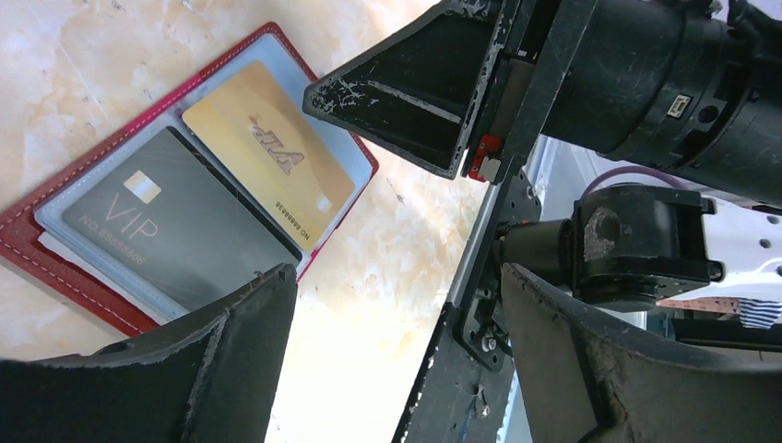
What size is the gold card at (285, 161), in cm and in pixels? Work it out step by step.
Real size ≈ 8.8 cm
Endpoints: (217, 86), (335, 216)
Size in the image = √((335 − 217)² + (216 − 86)²) = 176 px
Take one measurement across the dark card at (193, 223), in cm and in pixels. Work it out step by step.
Real size ≈ 5.2 cm
Endpoints: (141, 277), (230, 186)
Size in the image = √((230 − 141)² + (277 − 186)²) = 127 px
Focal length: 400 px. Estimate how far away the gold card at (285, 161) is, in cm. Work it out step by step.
Depth = focal length × real size ÷ size in the image = 400 × 8.8 ÷ 176 = 20.0 cm
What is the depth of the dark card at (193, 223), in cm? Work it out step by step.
Depth = focal length × real size ÷ size in the image = 400 × 5.2 ÷ 127 = 16.4 cm
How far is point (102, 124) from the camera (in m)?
0.153
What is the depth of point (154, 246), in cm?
15.3
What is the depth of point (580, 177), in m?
0.573
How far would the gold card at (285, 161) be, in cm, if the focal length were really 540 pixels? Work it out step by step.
Depth = focal length × real size ÷ size in the image = 540 × 8.8 ÷ 176 = 27.0 cm
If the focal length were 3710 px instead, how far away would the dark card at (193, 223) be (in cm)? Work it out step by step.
Depth = focal length × real size ÷ size in the image = 3710 × 5.2 ÷ 127 = 151.9 cm
